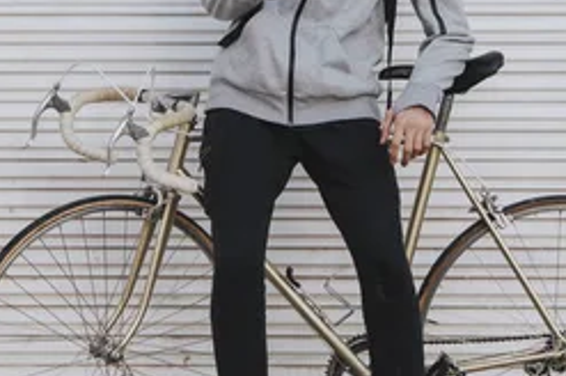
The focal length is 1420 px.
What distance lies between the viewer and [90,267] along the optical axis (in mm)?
4621

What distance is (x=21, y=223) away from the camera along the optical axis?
15.2 ft

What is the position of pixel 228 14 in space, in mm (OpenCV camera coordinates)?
(-154, -485, 3967)

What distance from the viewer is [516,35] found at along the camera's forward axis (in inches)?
182

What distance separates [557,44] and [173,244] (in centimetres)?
140

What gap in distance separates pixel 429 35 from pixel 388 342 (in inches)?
34.8

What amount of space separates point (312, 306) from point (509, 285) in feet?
2.38

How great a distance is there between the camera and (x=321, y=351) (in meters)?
4.72

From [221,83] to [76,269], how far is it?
941mm

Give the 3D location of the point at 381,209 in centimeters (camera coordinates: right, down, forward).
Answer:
(28, 6, 405)

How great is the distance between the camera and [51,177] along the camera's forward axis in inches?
182

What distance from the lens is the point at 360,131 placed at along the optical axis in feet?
13.2

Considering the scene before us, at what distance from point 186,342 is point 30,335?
1.67ft

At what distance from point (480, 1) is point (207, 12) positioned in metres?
0.93

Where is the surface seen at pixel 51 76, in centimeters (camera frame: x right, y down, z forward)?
(-75, -36, 457)

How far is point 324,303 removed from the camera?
4.69m

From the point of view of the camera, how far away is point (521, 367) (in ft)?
14.6

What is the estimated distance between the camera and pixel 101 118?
4.60 m
